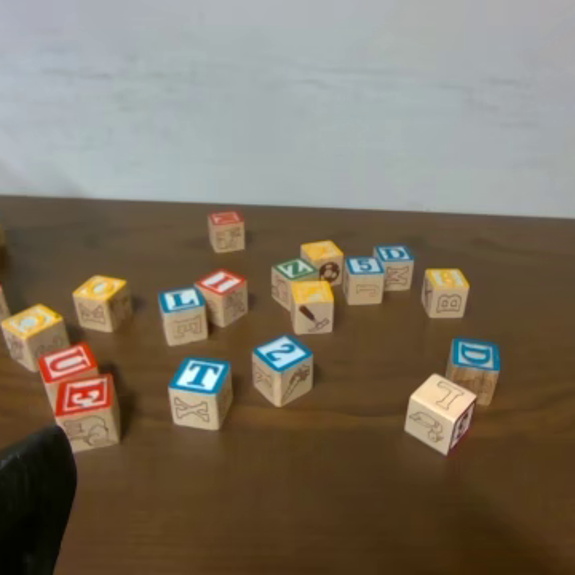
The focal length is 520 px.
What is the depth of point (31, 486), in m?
0.079
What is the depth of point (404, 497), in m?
0.285
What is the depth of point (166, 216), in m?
0.584
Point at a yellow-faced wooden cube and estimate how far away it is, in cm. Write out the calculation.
Pixel: (34, 328)
Opposite edges: (9, 351), (63, 324)
Span in the image = sqrt((63 - 9)^2 + (351 - 324)^2) = 60 px
True span: about 4.1 cm
Depth = focal length * true span / span in the image = 520 * 4.1 / 60 = 35.5 cm
